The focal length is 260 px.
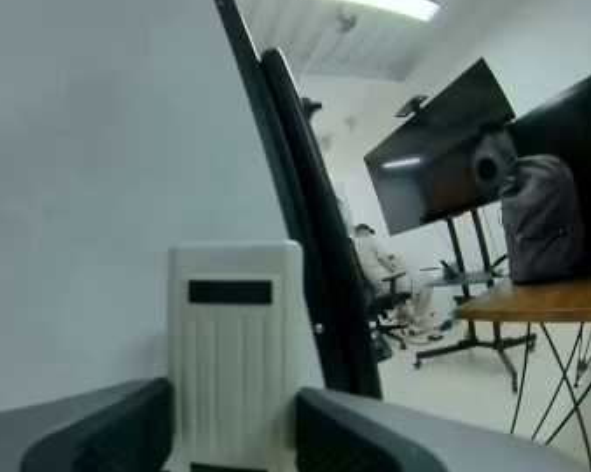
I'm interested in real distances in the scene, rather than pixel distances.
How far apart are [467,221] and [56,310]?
294.8cm

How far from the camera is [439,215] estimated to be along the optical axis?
1737mm

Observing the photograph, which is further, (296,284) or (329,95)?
(329,95)

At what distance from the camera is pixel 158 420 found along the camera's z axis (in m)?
0.076

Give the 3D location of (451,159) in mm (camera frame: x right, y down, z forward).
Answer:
(967, -458, 1547)

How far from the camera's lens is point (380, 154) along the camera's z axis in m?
2.186

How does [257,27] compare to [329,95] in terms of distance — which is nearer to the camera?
[257,27]

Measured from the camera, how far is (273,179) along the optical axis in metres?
0.199

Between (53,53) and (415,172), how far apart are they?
6.712 ft

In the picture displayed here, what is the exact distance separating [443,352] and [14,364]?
236.3 centimetres

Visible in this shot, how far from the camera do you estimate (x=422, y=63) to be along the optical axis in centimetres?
274.2

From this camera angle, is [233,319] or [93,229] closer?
[233,319]

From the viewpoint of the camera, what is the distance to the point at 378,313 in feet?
8.496

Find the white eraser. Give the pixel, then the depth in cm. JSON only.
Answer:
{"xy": [233, 383], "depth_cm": 8.9}

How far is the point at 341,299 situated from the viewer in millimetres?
191

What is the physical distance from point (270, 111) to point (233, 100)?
32 millimetres

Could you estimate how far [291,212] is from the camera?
0.651 feet

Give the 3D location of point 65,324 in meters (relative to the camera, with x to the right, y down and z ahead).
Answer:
(-0.165, 0.066, 0.140)
